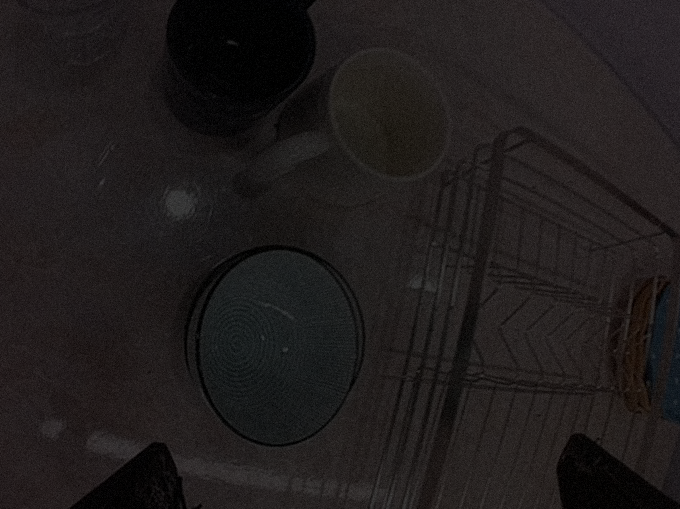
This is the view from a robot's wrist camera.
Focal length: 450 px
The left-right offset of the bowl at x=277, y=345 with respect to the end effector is 0.056 m to the left.
